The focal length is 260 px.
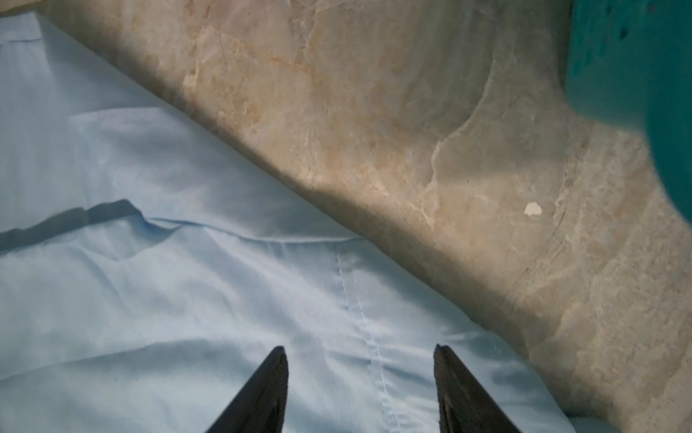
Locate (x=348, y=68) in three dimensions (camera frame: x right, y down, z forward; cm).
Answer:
(0.2, -7.7, 14.3)

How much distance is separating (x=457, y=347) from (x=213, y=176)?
16.2cm

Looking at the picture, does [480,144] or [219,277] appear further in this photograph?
[219,277]

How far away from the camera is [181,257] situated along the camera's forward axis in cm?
17.6

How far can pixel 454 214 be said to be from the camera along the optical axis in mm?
147

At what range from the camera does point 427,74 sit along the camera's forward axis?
5.32 inches

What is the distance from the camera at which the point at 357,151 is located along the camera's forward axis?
152 millimetres

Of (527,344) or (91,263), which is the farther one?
(91,263)

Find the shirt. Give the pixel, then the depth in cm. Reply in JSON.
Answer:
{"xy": [139, 304], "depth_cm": 20.2}

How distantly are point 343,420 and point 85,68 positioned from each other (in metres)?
0.261

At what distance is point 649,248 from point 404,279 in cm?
12.8

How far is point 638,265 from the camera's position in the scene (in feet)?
0.430

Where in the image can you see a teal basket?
(660, 64)

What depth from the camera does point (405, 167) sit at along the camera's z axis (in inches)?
5.81

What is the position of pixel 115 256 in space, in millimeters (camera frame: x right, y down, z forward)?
(-160, 26, 190)

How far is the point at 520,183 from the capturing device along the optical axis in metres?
0.136

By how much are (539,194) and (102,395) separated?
364mm

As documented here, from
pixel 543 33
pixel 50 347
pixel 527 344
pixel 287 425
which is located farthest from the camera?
pixel 50 347

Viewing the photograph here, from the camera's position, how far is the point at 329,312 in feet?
0.532
